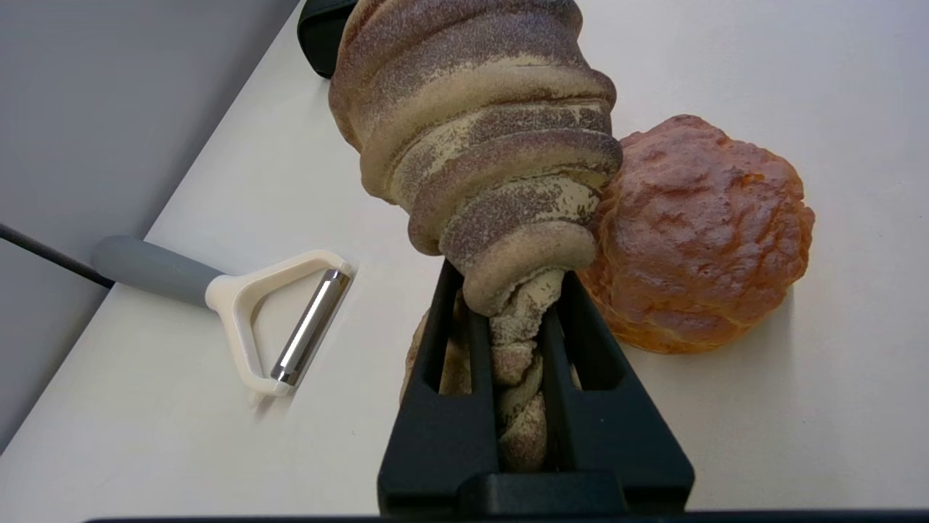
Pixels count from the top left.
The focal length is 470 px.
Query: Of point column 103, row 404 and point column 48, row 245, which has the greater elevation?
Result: Point column 48, row 245
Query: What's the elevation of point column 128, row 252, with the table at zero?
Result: 18 mm
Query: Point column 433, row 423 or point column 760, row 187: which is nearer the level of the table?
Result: Point column 760, row 187
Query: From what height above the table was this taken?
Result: 168 mm
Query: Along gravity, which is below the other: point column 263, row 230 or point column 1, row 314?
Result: Point column 263, row 230
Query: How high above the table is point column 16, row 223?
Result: 51 mm
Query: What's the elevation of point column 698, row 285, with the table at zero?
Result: 49 mm
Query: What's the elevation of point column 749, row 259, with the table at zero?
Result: 51 mm
